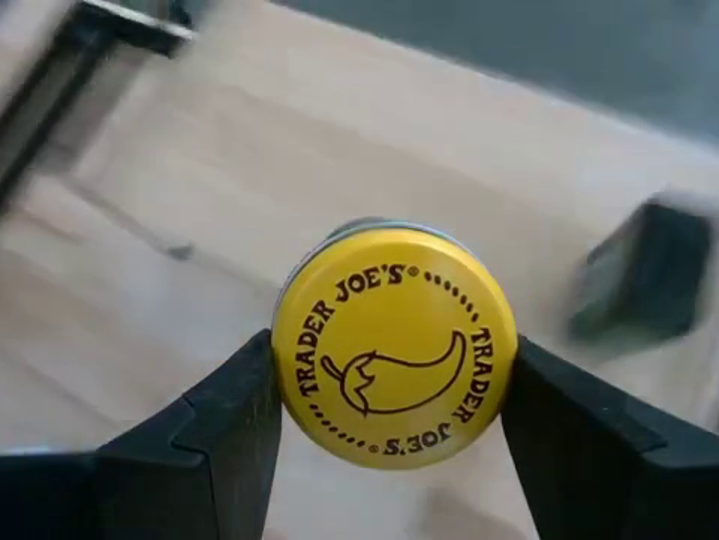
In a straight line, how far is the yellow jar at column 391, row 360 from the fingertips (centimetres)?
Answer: about 1.7 cm
